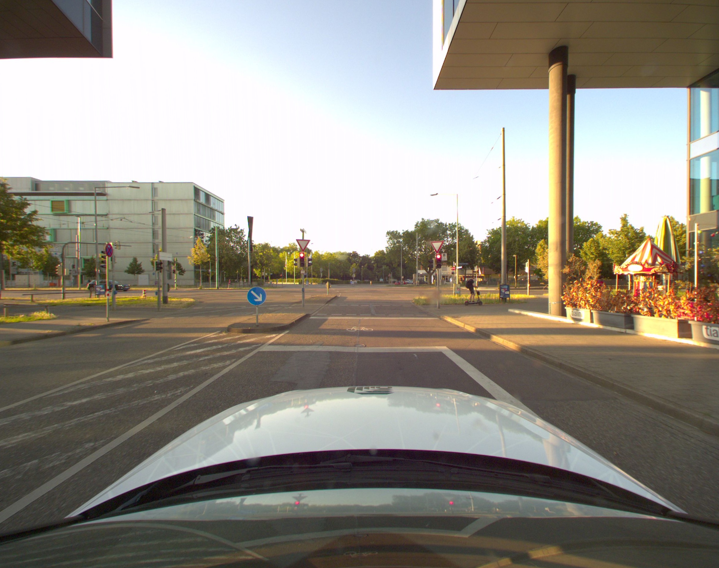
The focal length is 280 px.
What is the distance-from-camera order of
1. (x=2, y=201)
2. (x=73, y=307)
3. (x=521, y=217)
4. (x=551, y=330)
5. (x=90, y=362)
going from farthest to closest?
(x=521, y=217), (x=2, y=201), (x=73, y=307), (x=551, y=330), (x=90, y=362)

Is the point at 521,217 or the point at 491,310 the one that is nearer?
the point at 491,310

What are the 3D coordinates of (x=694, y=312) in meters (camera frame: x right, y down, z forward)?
(7.09, 0.60, 5.66)

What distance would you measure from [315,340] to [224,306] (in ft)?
43.8

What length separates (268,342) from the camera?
6.91 metres

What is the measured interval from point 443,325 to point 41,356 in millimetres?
10516

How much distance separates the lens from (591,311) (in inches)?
331

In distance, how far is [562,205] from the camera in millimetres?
10745

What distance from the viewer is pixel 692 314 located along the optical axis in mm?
5830

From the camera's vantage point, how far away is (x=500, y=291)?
18458 millimetres

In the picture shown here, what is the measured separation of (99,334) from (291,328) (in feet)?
19.9

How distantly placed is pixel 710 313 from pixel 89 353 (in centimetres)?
1356

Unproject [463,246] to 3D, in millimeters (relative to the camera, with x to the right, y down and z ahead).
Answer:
(22666, -8109, 59438)

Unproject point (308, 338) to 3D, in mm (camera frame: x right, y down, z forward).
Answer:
(-1336, 1426, 7334)

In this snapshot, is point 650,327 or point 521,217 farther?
point 521,217

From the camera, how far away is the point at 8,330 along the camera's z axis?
934 centimetres

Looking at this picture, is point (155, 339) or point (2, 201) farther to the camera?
point (2, 201)

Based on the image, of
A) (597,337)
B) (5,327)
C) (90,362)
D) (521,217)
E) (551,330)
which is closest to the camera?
(90,362)

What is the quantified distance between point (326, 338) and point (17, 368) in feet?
19.1

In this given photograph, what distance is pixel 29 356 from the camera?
6.23 metres

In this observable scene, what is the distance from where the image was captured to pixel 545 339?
638cm

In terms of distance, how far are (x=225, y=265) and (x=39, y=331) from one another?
2307 inches

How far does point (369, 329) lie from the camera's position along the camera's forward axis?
8791 mm
